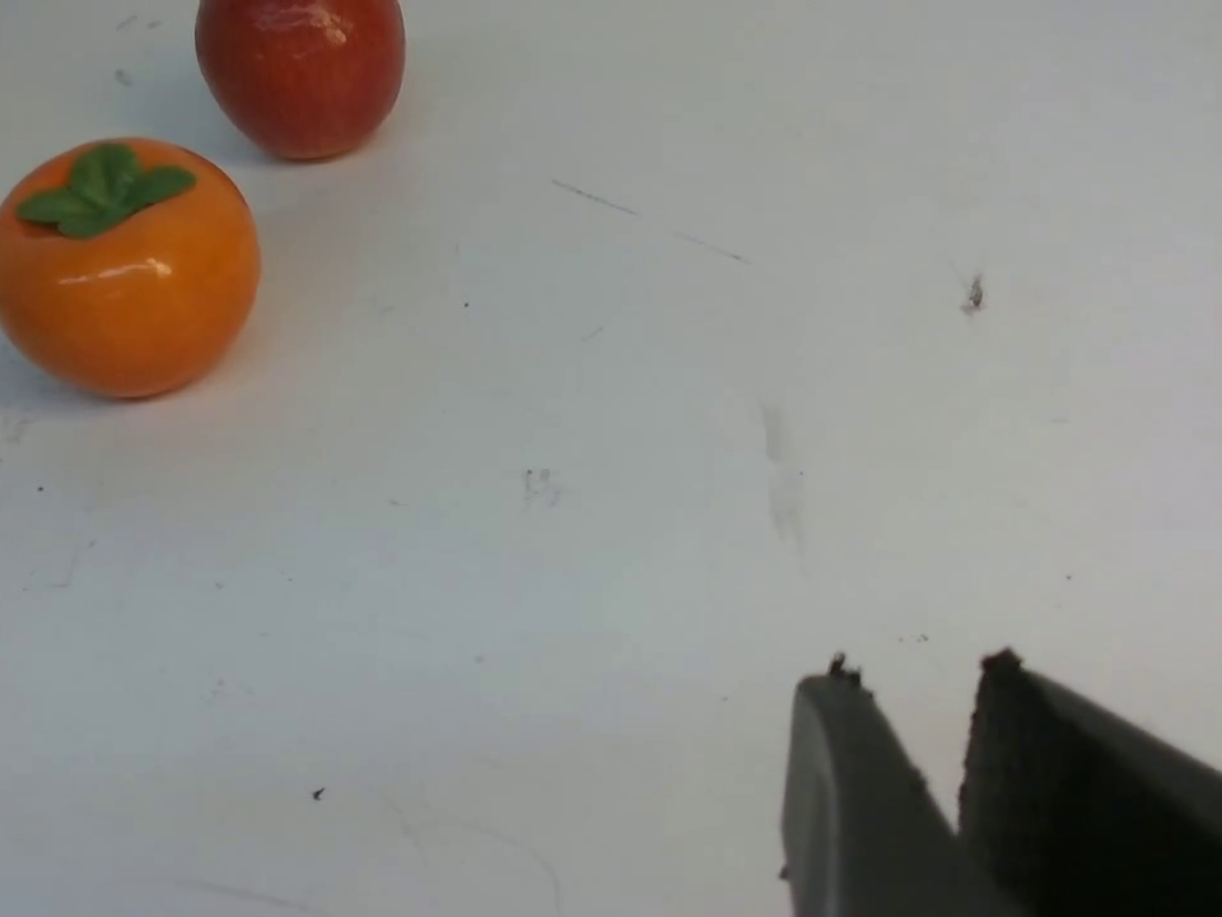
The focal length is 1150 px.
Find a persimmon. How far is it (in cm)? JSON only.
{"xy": [119, 250], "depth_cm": 33.0}
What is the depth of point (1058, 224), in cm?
38.5
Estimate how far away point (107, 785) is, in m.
0.265
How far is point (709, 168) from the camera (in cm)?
43.6
